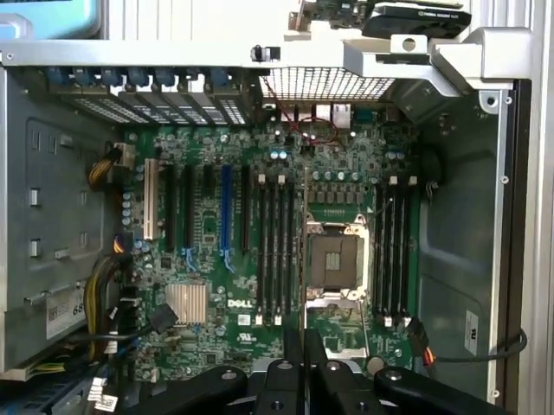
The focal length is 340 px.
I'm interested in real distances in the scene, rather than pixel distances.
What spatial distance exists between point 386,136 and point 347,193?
7.6 cm

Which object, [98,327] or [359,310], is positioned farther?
[359,310]

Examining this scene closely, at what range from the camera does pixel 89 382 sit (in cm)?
32.5

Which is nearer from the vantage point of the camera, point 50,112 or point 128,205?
point 50,112

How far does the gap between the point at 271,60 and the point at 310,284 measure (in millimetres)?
238

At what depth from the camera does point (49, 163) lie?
27.0cm

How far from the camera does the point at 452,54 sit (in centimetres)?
21.9

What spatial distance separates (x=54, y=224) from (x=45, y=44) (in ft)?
0.449

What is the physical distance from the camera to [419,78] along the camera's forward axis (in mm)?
232

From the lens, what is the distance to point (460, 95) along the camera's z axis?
0.231 metres

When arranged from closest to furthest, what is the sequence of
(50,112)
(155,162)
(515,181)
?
(515,181), (50,112), (155,162)

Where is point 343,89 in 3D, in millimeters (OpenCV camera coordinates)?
(60, -109, 304)

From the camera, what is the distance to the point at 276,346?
377 mm

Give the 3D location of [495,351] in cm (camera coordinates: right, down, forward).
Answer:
(14.2, 9.1, 21.8)

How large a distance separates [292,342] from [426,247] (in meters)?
0.272

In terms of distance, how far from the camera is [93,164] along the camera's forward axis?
332 millimetres

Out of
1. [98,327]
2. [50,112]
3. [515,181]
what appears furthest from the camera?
[98,327]

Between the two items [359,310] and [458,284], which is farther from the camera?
[359,310]

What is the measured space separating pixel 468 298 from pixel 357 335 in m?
0.143

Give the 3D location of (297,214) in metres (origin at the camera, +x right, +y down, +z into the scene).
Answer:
(0.023, 0.004, 0.373)

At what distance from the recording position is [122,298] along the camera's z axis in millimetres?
375

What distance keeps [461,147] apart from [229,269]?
24.6 cm

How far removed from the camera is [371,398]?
0.086 metres
